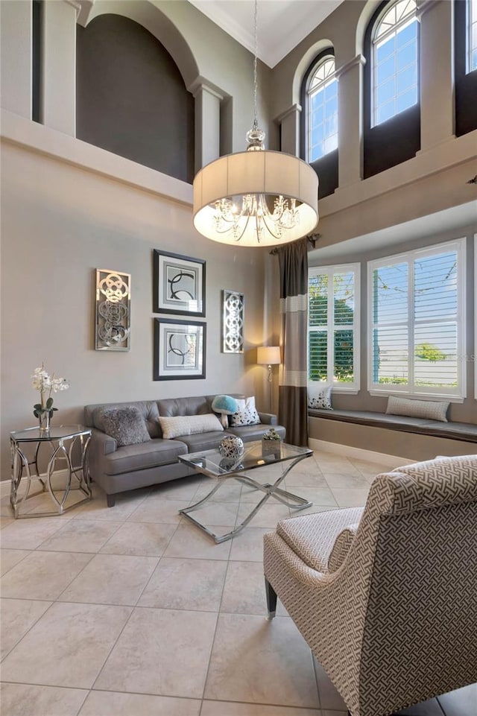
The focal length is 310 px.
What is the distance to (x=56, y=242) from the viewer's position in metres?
3.17

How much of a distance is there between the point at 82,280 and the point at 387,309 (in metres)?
3.97

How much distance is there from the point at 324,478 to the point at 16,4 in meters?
5.52

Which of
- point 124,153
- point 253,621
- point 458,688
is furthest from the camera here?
point 124,153

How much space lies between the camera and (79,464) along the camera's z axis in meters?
3.22

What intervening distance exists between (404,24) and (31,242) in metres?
5.07

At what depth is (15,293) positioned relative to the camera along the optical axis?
9.61ft

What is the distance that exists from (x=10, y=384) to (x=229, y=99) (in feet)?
15.5

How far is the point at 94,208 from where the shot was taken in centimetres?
343

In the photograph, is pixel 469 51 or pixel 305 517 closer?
pixel 305 517

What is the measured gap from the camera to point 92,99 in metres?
3.52

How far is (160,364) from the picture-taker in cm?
388

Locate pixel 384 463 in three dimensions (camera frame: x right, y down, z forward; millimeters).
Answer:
(1778, 1291, 3824)

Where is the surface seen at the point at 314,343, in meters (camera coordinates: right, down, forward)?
(1.23, -0.24, 5.06)

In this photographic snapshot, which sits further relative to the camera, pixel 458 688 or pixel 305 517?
pixel 305 517

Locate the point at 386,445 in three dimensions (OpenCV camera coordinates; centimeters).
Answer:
(180, 106, 382)

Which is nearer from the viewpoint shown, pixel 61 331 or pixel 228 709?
pixel 228 709

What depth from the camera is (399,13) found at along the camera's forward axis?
388 cm

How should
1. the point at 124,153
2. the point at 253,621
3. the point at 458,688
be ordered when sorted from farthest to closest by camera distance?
the point at 124,153, the point at 253,621, the point at 458,688

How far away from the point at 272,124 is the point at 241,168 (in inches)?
167

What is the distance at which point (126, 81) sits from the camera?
3.79m

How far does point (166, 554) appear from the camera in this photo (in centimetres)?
201

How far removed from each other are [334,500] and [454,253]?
11.0 feet
